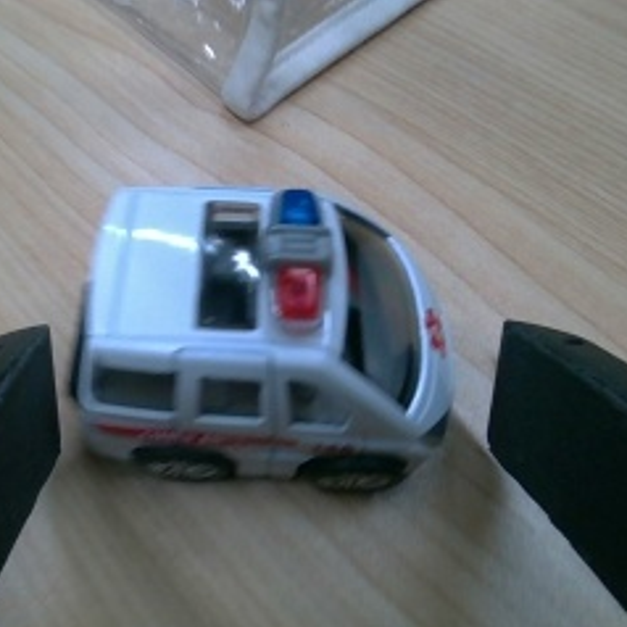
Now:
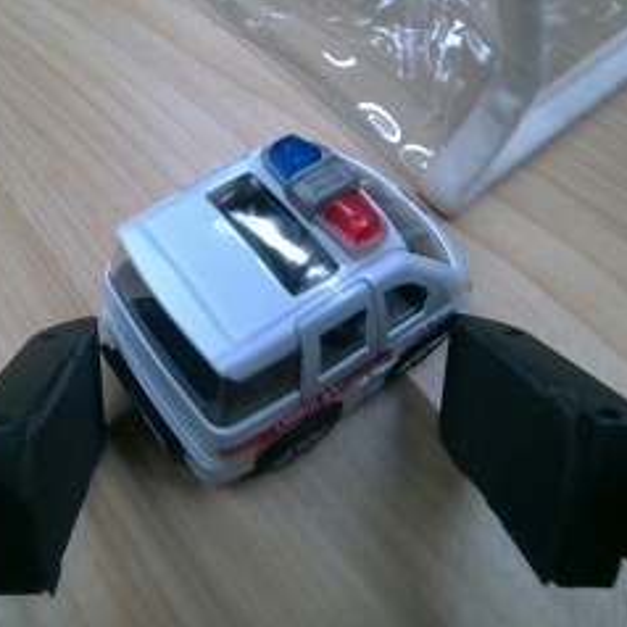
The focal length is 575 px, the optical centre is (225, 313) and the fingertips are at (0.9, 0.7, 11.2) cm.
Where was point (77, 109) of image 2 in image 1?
out of view
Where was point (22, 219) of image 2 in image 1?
out of view
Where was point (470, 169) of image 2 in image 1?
[254, 74]
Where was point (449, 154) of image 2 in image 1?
[238, 64]
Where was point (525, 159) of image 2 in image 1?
[319, 71]
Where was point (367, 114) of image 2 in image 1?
[182, 43]
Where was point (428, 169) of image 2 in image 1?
[225, 81]
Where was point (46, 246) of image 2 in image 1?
out of view
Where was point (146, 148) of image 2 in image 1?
out of view
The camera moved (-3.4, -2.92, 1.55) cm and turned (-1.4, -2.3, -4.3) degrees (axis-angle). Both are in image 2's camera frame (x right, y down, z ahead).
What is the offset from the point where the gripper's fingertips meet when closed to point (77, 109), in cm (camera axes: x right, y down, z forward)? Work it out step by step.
In image 1: out of view, so can't triangulate
Estimated depth ≈ 14.3 cm
Right of the camera = (x − centre x) × depth / focal length = (77 − 225) × 14.3 / 575 = -3.7 cm
Down from the camera = (y − centre y) × depth / focal length = (109 − 313) × 14.3 / 575 = -5.1 cm
From the fingertips = (right, down, depth) − fingertips = (-3.7, -5.1, 14.3) − (0.9, 0.7, 11.2) = (-4.6, -5.8, 3.1) cm
Is that point where the fingertips would close? no
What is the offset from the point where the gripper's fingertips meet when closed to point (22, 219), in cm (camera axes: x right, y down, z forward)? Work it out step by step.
In image 1: out of view, so can't triangulate
Estimated depth ≈ 12.8 cm
Right of the camera = (x − centre x) × depth / focal length = (22 − 225) × 12.8 / 575 = -4.5 cm
Down from the camera = (y − centre y) × depth / focal length = (219 − 313) × 12.8 / 575 = -2.1 cm
From the fingertips = (right, down, depth) − fingertips = (-4.5, -2.1, 12.8) − (0.9, 0.7, 11.2) = (-5.4, -2.8, 1.6) cm
Is that point where the fingertips would close? no
